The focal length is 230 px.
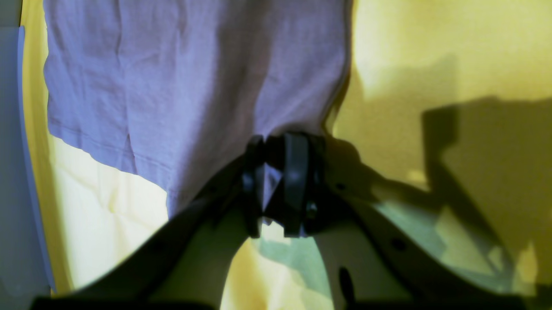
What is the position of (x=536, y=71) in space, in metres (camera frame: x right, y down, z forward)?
(0.081, -0.027, 0.072)

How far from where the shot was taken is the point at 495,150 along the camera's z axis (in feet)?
0.27

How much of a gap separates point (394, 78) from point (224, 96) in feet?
0.27

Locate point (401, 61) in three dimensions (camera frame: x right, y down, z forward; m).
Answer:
(0.047, -0.037, 0.090)

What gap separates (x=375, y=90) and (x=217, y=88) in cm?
7.9

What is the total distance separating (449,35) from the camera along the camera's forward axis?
3.20 inches

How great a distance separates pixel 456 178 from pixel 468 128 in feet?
0.06

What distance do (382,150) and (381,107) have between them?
18mm

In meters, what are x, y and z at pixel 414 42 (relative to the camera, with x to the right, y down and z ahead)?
(0.050, -0.043, 0.087)

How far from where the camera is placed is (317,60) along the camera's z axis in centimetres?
10.5

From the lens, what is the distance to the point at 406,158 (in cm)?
9.8

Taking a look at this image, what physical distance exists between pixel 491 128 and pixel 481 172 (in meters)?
0.02

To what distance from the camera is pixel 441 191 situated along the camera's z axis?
0.09 metres

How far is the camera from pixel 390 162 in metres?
0.10

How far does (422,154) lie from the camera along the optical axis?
3.71 inches

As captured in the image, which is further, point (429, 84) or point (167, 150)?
point (167, 150)

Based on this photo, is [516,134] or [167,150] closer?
[516,134]

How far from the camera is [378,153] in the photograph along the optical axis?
0.10m

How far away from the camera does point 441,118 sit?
0.289ft

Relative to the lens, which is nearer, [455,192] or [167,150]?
[455,192]
